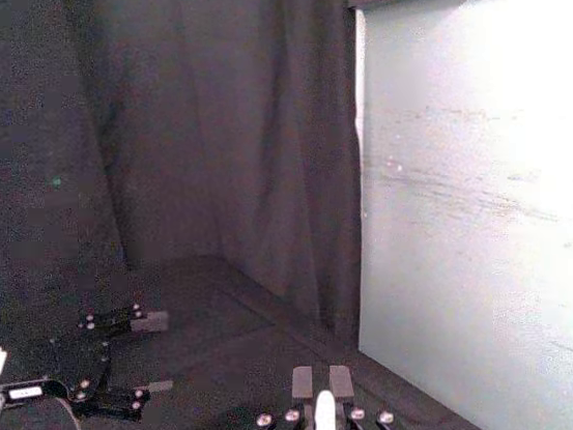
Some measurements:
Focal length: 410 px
For this image, is the handle @ [323, 424] less than 0.088 m away from the camera? Answer yes or no. No
I need to know if the spot at [107, 185] is closer than 0.54 m to the camera. Answer yes or no. No
Is the spot at [510, 245] less than 1.2 m away from where the picture was taken? Answer yes or no. Yes
the depth at the spot at [367, 182]? 0.841 m
Tell me the distance from the viewpoint to the spot at [191, 204]. 0.802 m
I want to know how far the spot at [107, 185] is from the handle @ [323, 424]. 0.684 m
distance the spot at [510, 245] and the spot at [431, 342] 0.270 m
